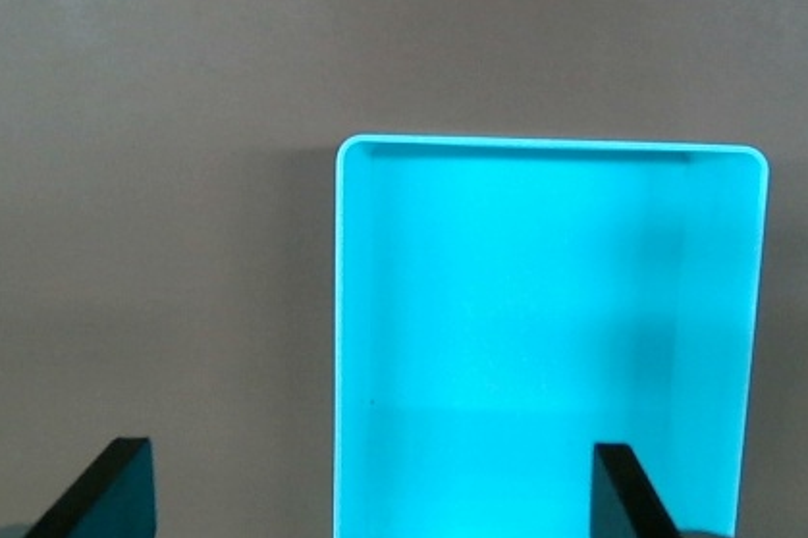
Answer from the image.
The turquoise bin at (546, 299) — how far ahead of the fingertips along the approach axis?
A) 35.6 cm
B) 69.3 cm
A

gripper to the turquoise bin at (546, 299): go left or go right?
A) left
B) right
B

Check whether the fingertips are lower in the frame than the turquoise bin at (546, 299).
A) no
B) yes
B

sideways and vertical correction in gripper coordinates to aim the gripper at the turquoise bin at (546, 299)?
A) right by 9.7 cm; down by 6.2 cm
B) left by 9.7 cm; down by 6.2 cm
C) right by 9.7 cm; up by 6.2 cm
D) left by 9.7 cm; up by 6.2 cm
A

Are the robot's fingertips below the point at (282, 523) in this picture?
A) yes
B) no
B

